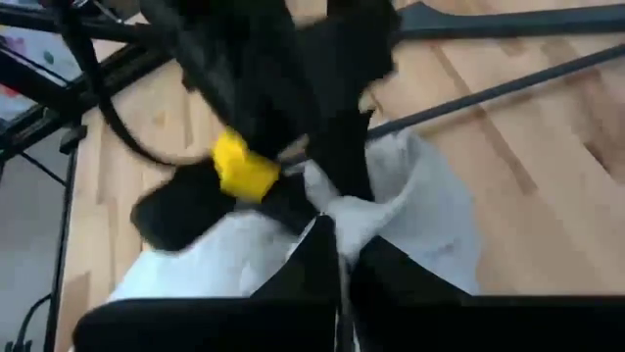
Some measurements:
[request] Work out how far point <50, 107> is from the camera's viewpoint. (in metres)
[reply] 0.511
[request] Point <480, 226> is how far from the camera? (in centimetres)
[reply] 24.4
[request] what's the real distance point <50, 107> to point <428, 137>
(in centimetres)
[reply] 58.8
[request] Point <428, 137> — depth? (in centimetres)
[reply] 28.8
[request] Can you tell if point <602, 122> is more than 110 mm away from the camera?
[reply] Yes.
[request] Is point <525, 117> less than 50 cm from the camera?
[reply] Yes.
